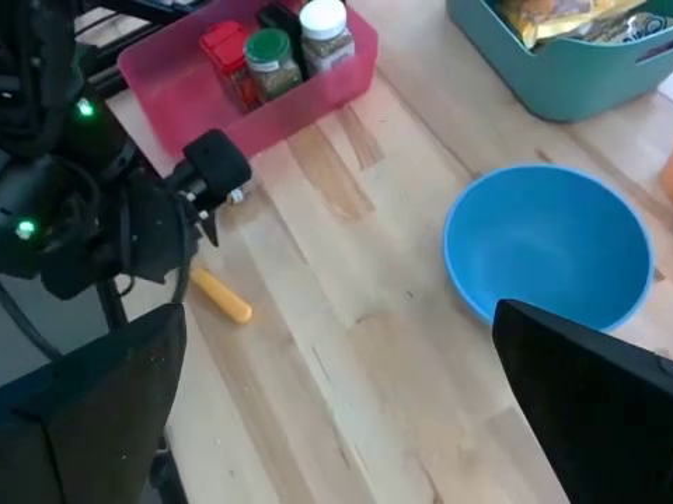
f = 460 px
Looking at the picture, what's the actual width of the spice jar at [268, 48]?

0.04 m

